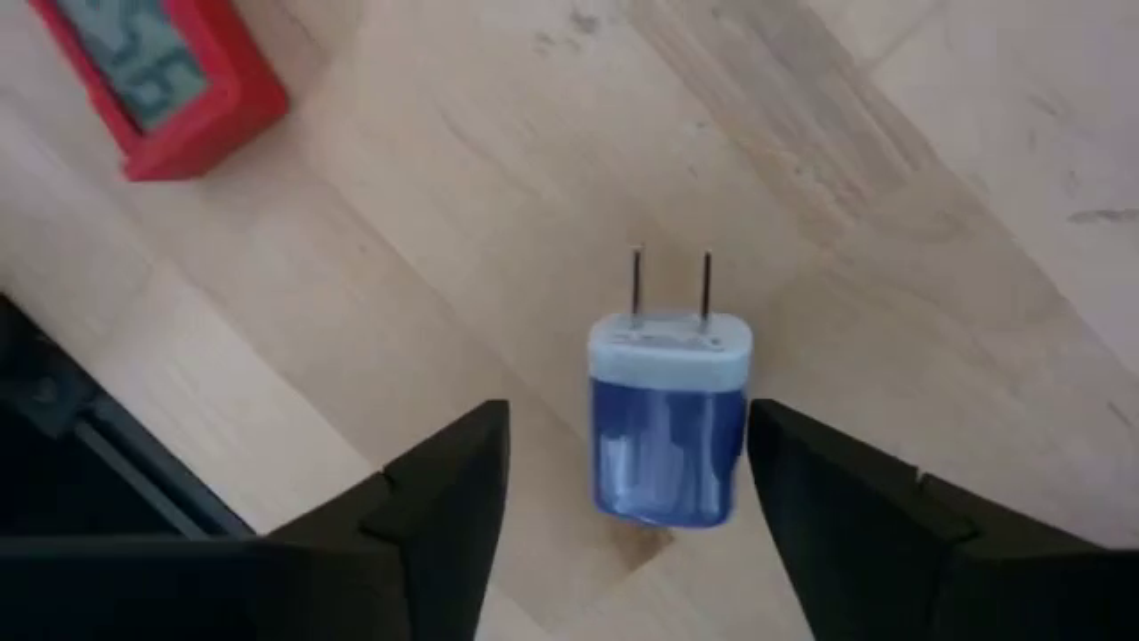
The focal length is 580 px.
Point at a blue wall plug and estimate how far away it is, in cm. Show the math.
Position in the image: (668, 419)
Opposite edges: (589, 384), (747, 392)
Apparent size = √((747 - 589)² + (392 - 384)²) = 158 px
Actual size ≈ 2.7 cm
Distance from the camera = focal length × actual size / apparent size = 580 × 2.7 / 158 = 9.9 cm
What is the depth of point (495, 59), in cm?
11.8
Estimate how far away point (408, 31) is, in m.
0.119
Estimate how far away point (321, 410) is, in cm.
14.6
